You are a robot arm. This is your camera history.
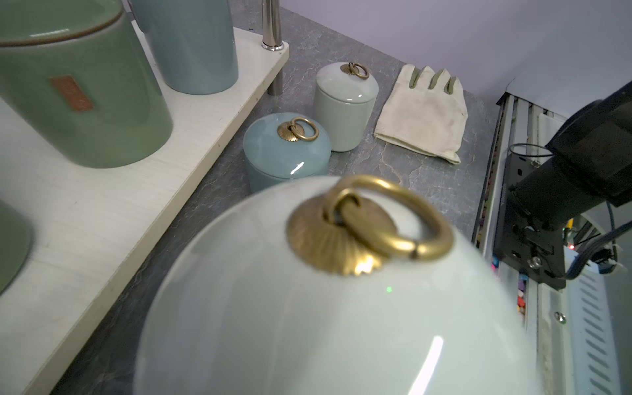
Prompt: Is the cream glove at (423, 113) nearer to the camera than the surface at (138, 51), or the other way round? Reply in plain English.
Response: The surface at (138, 51) is in front.

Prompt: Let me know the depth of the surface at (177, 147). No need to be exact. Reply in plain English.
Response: The camera is 185 millimetres from the surface at (177, 147).

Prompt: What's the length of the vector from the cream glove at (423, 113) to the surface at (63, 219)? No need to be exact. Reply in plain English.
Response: ~432 millimetres

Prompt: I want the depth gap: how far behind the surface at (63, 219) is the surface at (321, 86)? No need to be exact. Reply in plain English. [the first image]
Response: Something like 105 millimetres.

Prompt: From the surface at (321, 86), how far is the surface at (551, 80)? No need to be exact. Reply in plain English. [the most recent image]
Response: I'd say 513 millimetres.

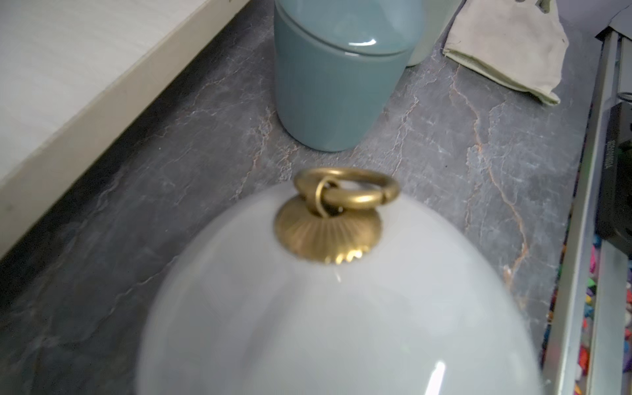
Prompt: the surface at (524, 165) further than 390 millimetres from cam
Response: No.

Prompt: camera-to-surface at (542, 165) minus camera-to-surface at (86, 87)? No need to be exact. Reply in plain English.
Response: 124 millimetres more distance.

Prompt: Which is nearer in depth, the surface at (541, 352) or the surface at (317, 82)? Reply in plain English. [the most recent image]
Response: The surface at (317, 82) is closer.

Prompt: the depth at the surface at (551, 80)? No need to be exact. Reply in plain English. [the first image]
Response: About 441 millimetres.

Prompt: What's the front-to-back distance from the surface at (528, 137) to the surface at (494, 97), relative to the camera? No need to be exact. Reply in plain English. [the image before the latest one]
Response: 101 millimetres.

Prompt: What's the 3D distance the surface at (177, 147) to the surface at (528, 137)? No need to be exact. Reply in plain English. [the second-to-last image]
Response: They're about 543 millimetres apart.

